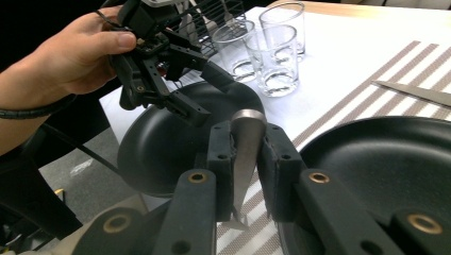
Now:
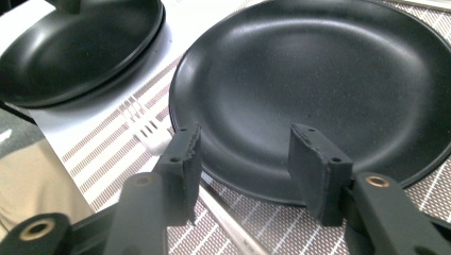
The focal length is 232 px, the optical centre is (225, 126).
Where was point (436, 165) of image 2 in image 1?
out of view
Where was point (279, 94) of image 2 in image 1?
hidden
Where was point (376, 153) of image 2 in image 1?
out of view
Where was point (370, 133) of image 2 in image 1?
out of view
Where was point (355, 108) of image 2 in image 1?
out of view
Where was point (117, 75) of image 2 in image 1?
hidden
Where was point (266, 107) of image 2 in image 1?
hidden
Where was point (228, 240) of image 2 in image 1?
out of view
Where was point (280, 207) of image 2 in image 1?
out of view
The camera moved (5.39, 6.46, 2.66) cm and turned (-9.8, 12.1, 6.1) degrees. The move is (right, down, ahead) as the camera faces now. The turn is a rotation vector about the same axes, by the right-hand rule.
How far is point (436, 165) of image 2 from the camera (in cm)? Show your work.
In image 1: out of view, so can't triangulate
Depth ≈ 12.2 cm
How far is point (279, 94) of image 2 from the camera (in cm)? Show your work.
In image 1: hidden, so can't triangulate
Depth ≈ 19.5 cm
